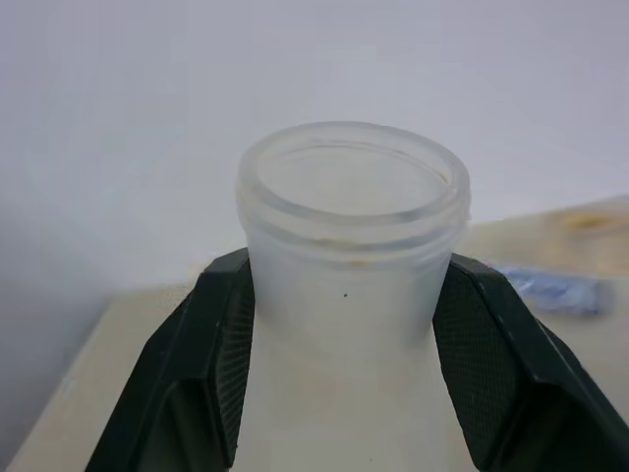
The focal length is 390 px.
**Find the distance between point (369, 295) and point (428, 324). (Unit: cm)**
Somewhere around 2.5 centimeters.

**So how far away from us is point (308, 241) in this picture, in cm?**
The depth is 6.8 centimeters.

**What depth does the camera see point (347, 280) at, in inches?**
About 2.8 inches.

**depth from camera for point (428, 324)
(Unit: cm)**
9.0 centimeters, roughly.

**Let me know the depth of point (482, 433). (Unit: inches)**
It's 2.7 inches away.

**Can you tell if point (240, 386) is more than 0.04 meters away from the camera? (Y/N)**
Y.

